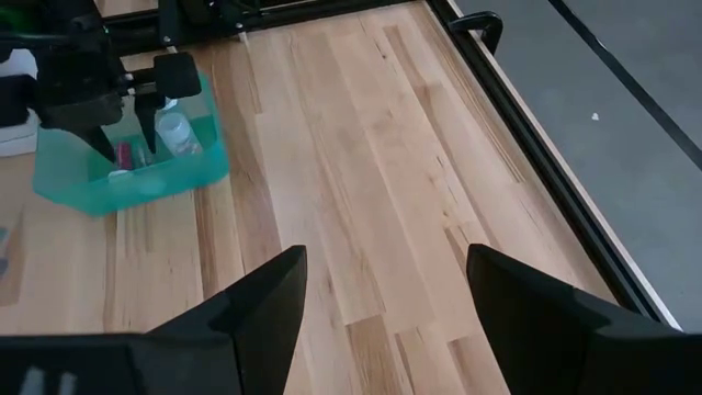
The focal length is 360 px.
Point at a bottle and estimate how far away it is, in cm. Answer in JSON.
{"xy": [173, 130], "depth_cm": 38.5}
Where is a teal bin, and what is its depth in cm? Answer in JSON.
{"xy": [74, 182], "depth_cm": 38.7}
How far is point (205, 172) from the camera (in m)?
0.402
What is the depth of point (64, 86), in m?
0.282
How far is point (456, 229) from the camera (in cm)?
39.7
